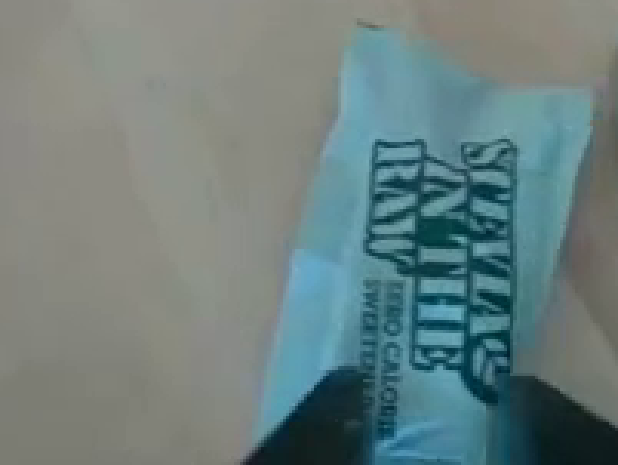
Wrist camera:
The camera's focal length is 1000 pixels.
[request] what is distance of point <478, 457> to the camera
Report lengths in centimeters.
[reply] 9.5
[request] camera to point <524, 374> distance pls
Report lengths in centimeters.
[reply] 10.3
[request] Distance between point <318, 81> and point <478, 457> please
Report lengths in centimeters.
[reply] 5.1
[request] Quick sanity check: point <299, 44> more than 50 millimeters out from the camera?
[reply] yes
